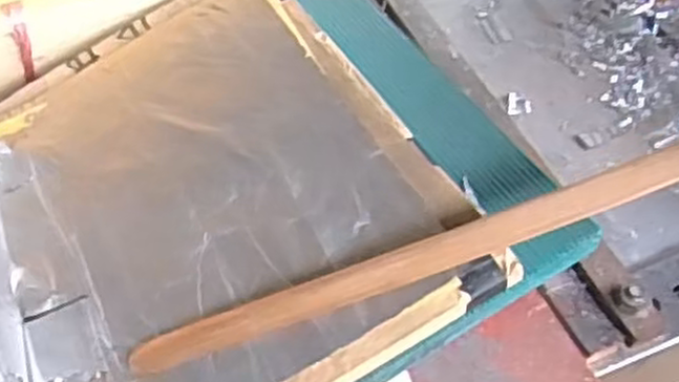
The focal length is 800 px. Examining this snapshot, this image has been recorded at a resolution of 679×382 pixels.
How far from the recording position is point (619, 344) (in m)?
0.376

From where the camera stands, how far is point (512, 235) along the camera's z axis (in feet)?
0.968

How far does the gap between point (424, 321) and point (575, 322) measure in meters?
0.108

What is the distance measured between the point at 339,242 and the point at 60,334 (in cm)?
12.0

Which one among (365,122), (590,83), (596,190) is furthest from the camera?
(590,83)

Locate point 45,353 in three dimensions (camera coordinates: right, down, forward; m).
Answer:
(-0.119, 0.066, 0.313)

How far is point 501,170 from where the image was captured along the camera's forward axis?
34.5 cm

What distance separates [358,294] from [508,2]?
29.9cm

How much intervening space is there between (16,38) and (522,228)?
11.05 inches

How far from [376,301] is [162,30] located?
193 millimetres

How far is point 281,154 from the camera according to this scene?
0.348 meters

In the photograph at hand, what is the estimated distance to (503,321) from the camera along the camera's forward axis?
37.4cm

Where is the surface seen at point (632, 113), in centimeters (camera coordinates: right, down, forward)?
(16.6, -4.3, 48.2)

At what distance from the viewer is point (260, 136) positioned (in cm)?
35.5

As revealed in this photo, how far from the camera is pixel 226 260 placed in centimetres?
32.3

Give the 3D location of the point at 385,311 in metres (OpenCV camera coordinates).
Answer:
(0.017, 0.045, 0.300)

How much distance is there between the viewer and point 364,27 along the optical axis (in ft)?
1.313

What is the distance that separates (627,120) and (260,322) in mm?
276

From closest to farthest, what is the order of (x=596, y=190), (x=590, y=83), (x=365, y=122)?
(x=596, y=190)
(x=365, y=122)
(x=590, y=83)

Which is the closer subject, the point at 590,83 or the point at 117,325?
the point at 117,325

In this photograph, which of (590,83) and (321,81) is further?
(590,83)

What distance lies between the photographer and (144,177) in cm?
35.6

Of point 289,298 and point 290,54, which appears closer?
point 289,298
